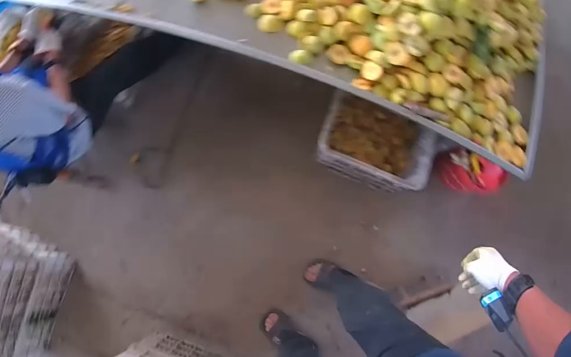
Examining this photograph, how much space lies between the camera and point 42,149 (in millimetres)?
840

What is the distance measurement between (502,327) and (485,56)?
2.511ft

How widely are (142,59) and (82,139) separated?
0.358 m

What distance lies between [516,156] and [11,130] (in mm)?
1376

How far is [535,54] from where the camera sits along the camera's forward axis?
0.856 meters

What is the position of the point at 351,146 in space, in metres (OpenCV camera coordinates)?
(0.227, -0.110, 1.198)

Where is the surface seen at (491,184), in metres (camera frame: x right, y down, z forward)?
(0.699, 0.015, 1.042)

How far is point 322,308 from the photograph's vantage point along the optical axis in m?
1.203

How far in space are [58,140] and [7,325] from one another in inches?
24.68

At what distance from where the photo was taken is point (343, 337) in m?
1.185

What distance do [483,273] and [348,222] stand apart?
73.2 cm

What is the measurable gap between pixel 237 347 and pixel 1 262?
0.868 metres

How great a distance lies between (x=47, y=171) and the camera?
964 millimetres

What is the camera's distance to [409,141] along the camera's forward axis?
1244 millimetres

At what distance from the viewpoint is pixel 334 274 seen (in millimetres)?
1112

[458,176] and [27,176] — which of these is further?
[458,176]

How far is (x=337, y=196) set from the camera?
1.252 metres

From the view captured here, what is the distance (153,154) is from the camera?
1.253 meters

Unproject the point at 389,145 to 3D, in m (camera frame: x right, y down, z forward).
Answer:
(0.365, -0.114, 1.197)
